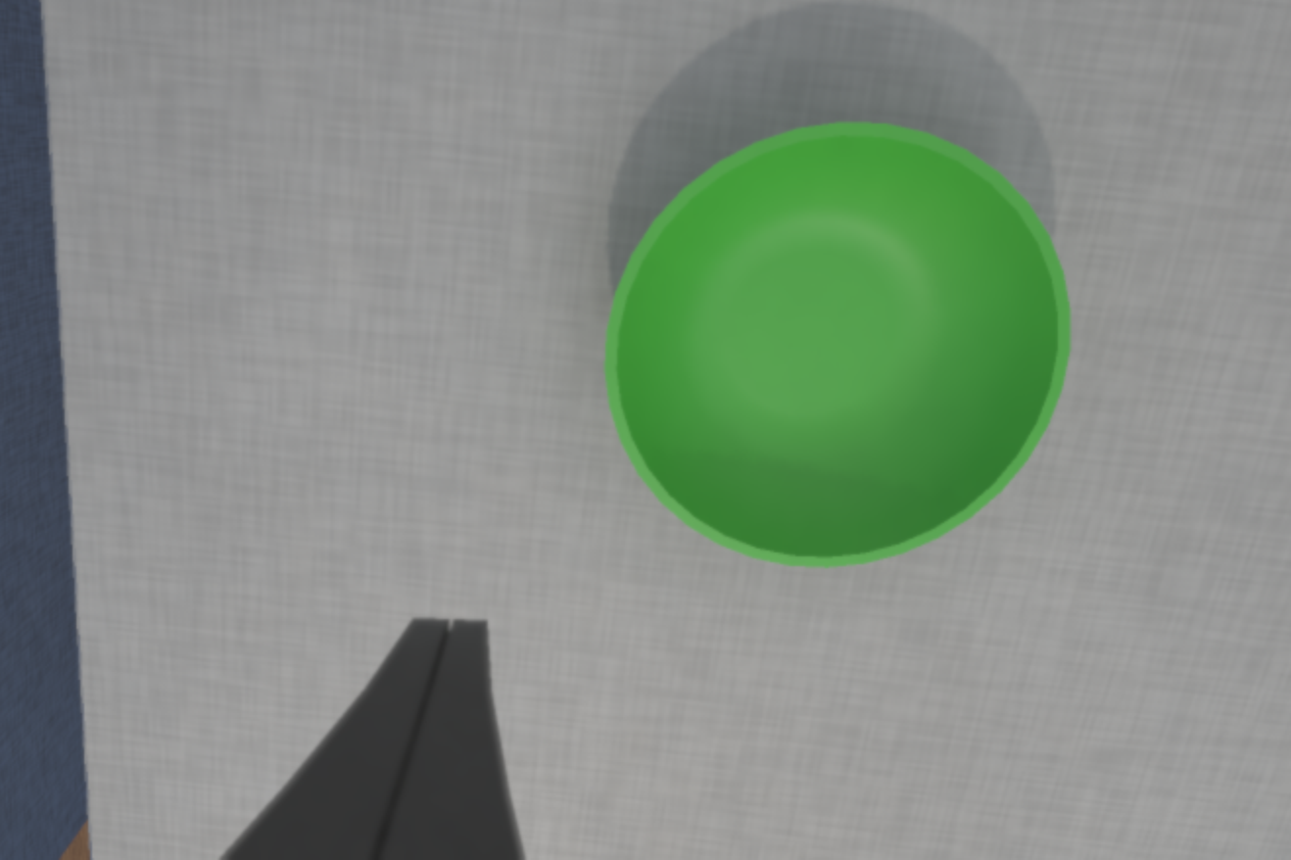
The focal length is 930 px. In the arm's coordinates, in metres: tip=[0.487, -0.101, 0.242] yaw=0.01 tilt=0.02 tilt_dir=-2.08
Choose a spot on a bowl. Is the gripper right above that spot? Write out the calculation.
Bowl: pixel (837, 343)
Spot straight below the gripper: (530, 346)
Offset right in the picture ≈ 0.085 m
Offset up in the picture ≈ 0.004 m
Picture right, in the arm's axes = (cos(yaw), sin(yaw)) = (cos(0.01), sin(0.01)) = (1.000, 0.010)
Picture up, in the arm's axes = (-sin(yaw), cos(yaw)) = (-0.010, 1.000)
Move = offset right × picture right + offset up × picture up = 0.085 × (1.000, 0.010) + 0.004 × (-0.010, 1.000) = (0.085, 0.005) m
Goal = tip + move = (0.487, -0.101) + (0.085, 0.005) = (0.572, -0.096) m
Distance to move = √(0.085² + 0.005²) = 0.085 m
Lined up (within 0.02 m)? 0.085 ≥ 0.02, so no
